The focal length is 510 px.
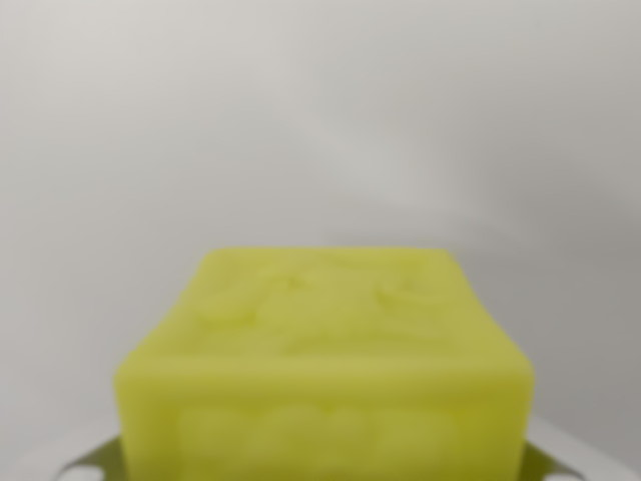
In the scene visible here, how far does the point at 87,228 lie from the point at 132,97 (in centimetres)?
4.5

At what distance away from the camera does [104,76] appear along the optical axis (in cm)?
15.3

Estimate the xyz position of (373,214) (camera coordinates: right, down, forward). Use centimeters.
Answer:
(1.5, -0.9, 16.5)

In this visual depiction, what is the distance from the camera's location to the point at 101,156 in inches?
6.30

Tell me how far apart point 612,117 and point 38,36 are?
174mm

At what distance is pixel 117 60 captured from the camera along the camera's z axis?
0.152 metres

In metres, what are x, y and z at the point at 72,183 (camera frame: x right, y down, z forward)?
(-0.081, -0.018, 0.162)

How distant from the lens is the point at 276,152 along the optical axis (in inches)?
6.29

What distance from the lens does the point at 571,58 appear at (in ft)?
0.500

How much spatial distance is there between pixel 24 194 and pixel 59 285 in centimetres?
3.1

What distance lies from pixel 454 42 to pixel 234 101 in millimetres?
68

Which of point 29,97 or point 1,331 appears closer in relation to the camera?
point 29,97

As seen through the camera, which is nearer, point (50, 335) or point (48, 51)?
point (48, 51)

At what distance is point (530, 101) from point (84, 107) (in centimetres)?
13.6

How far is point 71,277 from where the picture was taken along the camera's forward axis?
0.171m

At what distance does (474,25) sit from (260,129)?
7.0 centimetres

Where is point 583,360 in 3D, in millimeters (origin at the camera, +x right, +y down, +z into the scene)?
(89, 41, 179)

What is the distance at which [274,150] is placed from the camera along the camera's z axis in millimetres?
159

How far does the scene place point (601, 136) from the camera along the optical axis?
6.25 inches

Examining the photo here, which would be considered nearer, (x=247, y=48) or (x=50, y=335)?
(x=247, y=48)

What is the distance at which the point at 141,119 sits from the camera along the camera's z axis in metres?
0.157
